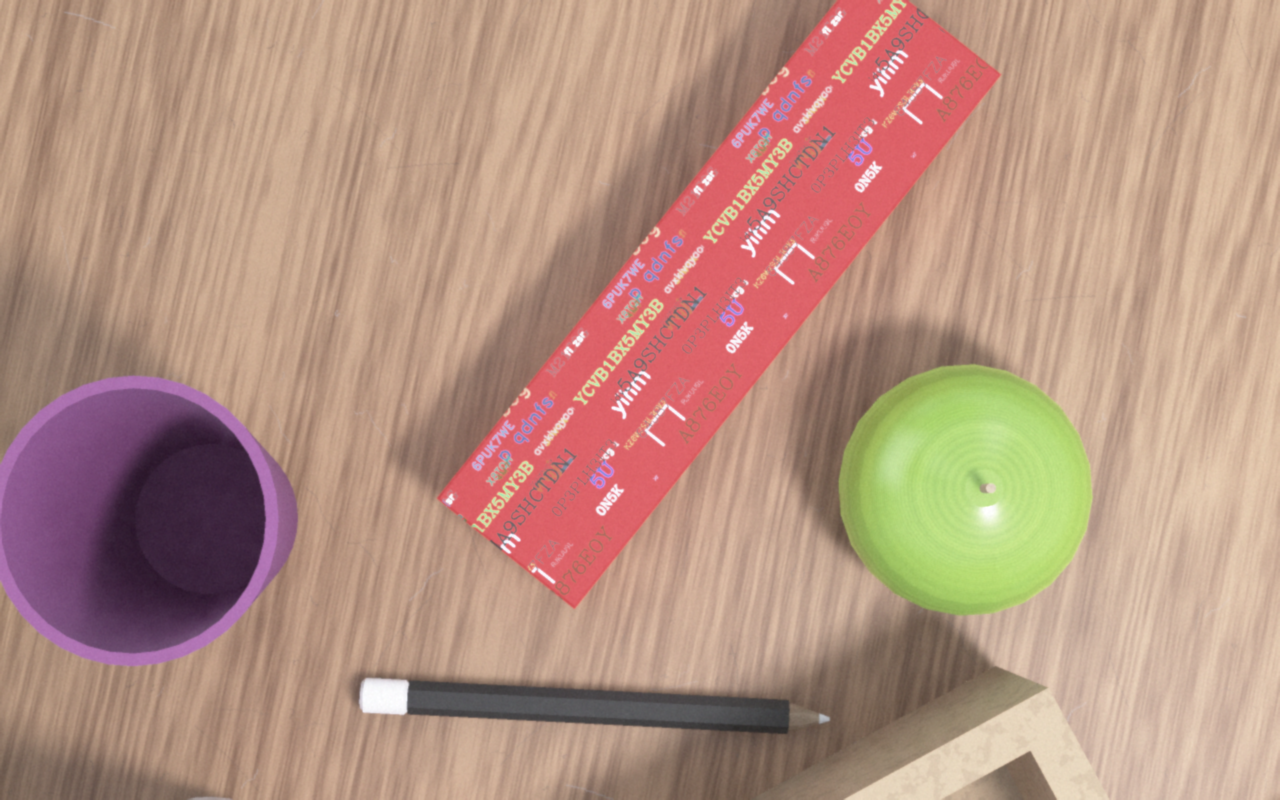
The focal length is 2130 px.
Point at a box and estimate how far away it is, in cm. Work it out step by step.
Position in the image: (717, 290)
Endpoints: (506, 553), (932, 20)
Size in the image = √((932 − 506)² + (553 − 20)²) = 682 px
True size ≈ 18.6 cm
Distance from the camera = focal length × true size ÷ size in the image = 2130 × 18.6 ÷ 682 = 58.1 cm
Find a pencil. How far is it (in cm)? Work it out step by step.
Position in the image: (584, 706)
Endpoints: (360, 694), (829, 719)
Size in the image = √((829 − 360)² + (719 − 694)²) = 470 px
True size ≈ 13.2 cm
Distance from the camera = focal length × true size ÷ size in the image = 2130 × 13.2 ÷ 470 = 59.8 cm
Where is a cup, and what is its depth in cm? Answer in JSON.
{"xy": [139, 520], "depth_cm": 60.4}
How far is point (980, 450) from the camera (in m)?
0.549
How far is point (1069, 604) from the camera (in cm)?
60.9
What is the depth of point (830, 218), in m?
0.579
